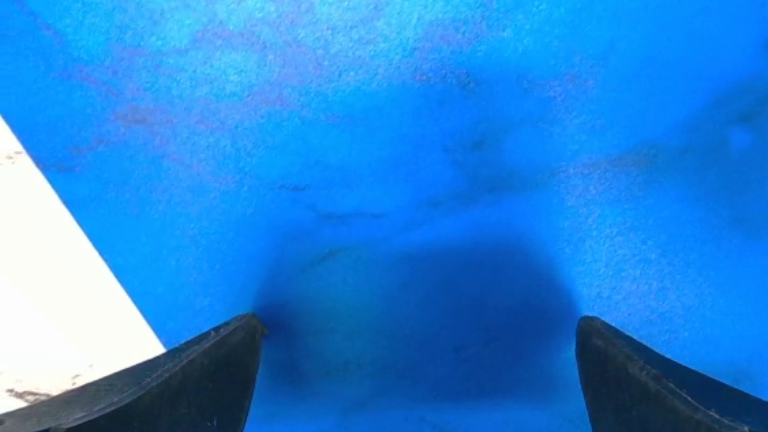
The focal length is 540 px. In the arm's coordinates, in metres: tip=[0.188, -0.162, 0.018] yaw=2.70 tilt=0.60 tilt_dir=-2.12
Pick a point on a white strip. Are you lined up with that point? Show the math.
White strip: at (71, 326)
Going straight down, the gripper lands at: (416, 318)
Error right in the image: about -0.098 m
Error up in the image: about 0.000 m
Image right, in the arm's axes = (cos(yaw), sin(yaw)) = (cos(2.70), sin(2.70)) = (-0.904, 0.427)
Image up, in the arm's axes = (-sin(yaw), cos(yaw)) = (-0.427, -0.904)
Move = error right * image right + error up * image up = -0.098 * (-0.904, 0.427) + 0.000 * (-0.427, -0.904) = (0.089, -0.042) m
New position = tip + move = (0.188, -0.162) + (0.089, -0.042) = (0.277, -0.204) m
Length of the move = sqrt(0.089^2 + (-0.042)^2) = 0.098 m
Lined up (within 0.02 m)? 0.098 >= 0.02, so no
